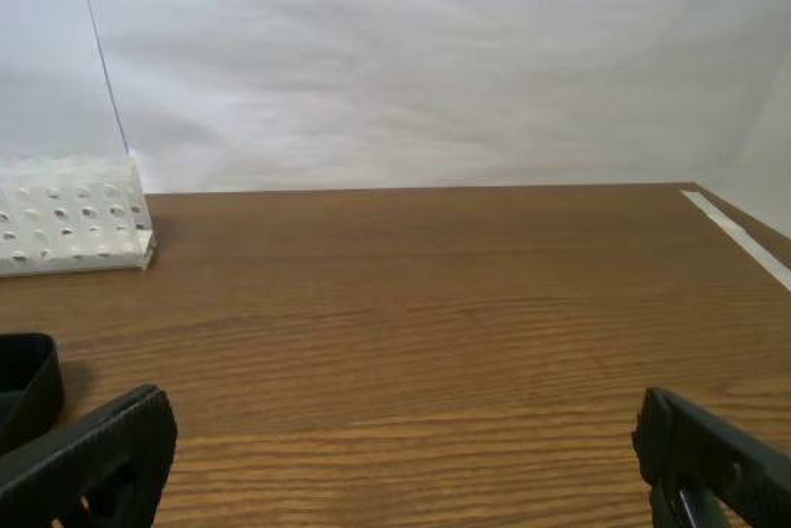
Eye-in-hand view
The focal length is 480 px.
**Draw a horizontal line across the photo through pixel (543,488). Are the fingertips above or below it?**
The fingertips appear above pixel (543,488) in the photo.

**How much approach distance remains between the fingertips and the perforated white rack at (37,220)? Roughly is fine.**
About 30 cm.

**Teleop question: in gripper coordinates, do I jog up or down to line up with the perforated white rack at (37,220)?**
It's down in the gripper's frame.

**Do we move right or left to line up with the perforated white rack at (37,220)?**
I'm going with left.

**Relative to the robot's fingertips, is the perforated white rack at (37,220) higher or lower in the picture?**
In the picture, the perforated white rack at (37,220) appears higher than the robot's fingertips.

